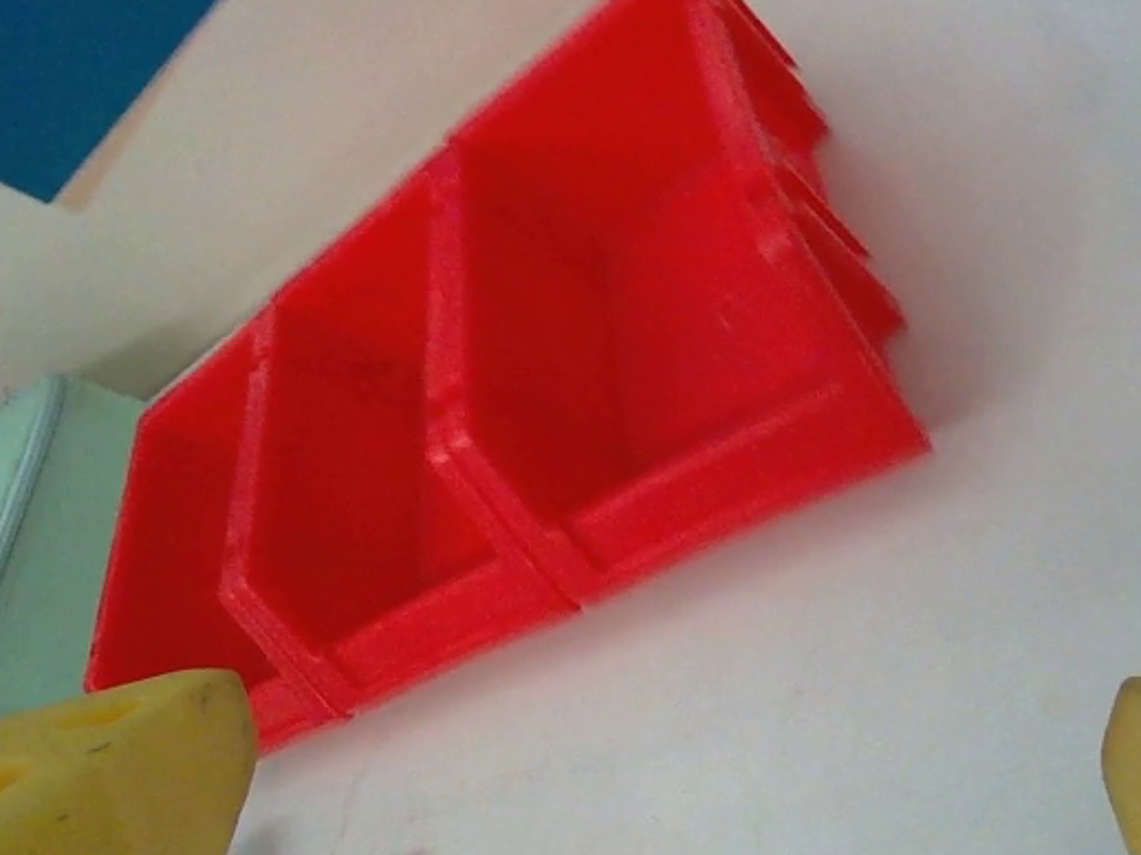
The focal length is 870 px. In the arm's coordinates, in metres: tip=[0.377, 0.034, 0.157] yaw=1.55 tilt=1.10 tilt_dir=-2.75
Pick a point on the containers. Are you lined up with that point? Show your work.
Containers: pixel (719, 472)
Where the gripper would land if lowered straight down: (1064, 798)
Error right in the picture ~ -0.062 m
Error up in the picture ~ 0.080 m
Picture right, in the arm's axes = (cos(yaw), sin(yaw)) = (cos(1.55), sin(1.55)) = (0.021, 1.000)
Picture up, in the arm's axes = (-sin(yaw), cos(yaw)) = (-1.000, 0.021)
Move = error right * picture right + error up * picture up = -0.062 * (0.021, 1.000) + 0.080 * (-1.000, 0.021) = (-0.081, -0.060) m
Target = tip + move = (0.377, 0.034) + (-0.081, -0.060) = (0.296, -0.026) m
Distance to move = sqrt((-0.081)**2 + (-0.060)**2) = 0.101 m
Lined up (within 0.02 m)? 0.101 >= 0.02, so no
